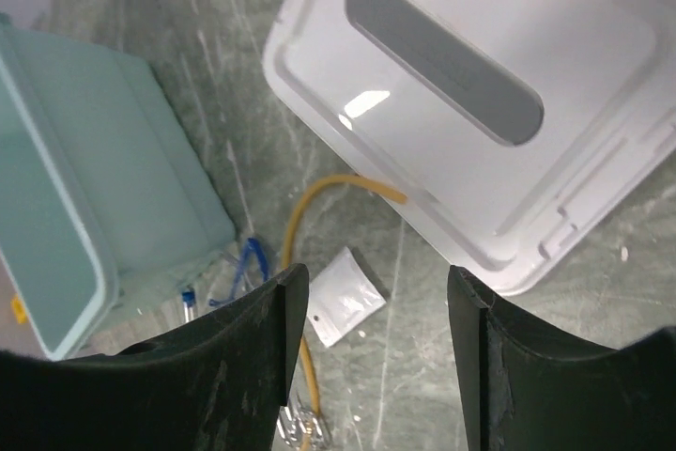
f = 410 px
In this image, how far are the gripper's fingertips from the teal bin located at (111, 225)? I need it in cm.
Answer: About 28.5 cm.
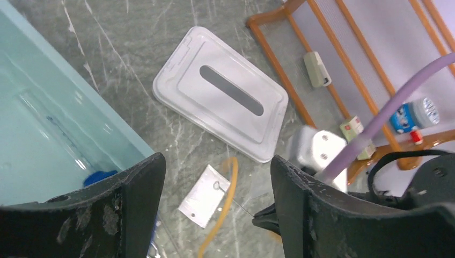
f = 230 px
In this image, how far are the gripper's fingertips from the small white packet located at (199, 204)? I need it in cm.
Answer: About 28.5 cm.
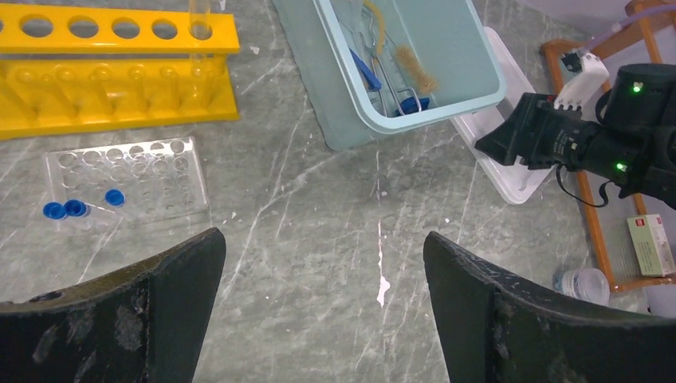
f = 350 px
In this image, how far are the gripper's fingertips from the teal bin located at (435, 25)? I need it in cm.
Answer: About 42.5 cm.
